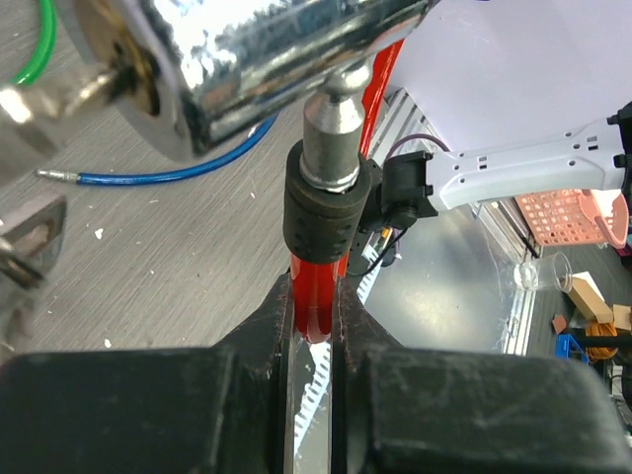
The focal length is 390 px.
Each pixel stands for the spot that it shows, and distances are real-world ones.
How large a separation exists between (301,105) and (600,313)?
326.5 cm

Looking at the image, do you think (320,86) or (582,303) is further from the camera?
(582,303)

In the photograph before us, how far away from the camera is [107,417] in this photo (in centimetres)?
3.1

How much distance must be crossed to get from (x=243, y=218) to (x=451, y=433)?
0.467m

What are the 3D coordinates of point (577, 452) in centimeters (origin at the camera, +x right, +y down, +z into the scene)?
(2.0, 1.7, 3.0)

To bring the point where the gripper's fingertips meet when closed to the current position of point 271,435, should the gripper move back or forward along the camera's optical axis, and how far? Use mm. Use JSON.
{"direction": "back", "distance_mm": 84}

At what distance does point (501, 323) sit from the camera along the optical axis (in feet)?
2.687

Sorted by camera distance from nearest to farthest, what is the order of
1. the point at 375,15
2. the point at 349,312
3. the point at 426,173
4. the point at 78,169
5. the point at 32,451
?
the point at 32,451 → the point at 375,15 → the point at 349,312 → the point at 78,169 → the point at 426,173

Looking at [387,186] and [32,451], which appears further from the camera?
[387,186]

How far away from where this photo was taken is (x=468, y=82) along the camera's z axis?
0.697 m

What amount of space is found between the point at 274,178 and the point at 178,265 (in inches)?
7.04

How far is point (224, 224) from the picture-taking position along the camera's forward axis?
1.531 feet

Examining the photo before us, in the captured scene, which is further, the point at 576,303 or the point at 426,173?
the point at 576,303

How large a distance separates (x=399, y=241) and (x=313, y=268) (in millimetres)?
579

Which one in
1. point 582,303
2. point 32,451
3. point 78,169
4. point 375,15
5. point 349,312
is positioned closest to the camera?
point 32,451

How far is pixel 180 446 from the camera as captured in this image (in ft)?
0.101

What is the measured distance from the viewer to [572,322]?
9.588ft

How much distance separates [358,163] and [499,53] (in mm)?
697

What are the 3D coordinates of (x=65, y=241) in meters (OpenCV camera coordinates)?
(-0.236, 0.003, 0.361)

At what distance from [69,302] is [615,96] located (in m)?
0.805

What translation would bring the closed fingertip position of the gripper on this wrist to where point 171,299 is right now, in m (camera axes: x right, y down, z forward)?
(-0.152, 0.048, 0.261)

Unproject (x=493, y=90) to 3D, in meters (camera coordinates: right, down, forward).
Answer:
(0.318, -0.266, 0.690)

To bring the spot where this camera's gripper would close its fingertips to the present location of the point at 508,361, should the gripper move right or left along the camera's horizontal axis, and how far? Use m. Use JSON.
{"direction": "right", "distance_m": 0.020}

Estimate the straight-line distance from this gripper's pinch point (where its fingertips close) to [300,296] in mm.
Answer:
34

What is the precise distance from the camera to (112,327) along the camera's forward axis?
37.1 centimetres

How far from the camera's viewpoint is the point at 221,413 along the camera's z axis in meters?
0.039

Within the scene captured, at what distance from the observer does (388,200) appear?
500 mm
